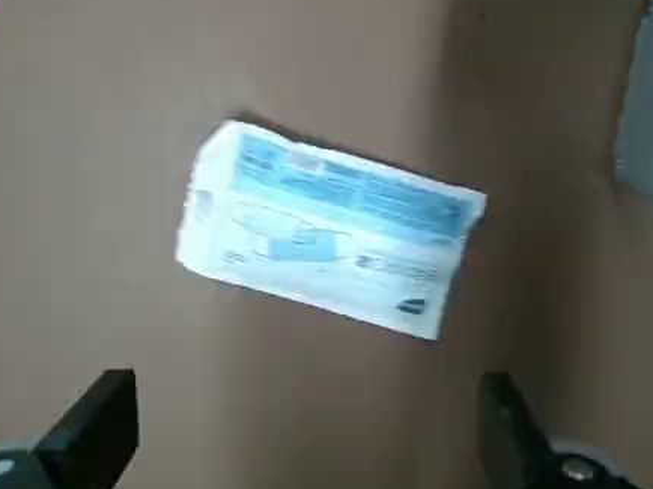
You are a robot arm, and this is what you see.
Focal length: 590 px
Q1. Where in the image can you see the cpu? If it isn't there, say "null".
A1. null

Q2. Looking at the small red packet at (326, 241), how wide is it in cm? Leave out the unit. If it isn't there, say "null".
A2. null

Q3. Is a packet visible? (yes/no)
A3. Yes.

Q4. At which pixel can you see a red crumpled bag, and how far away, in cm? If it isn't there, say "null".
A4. null

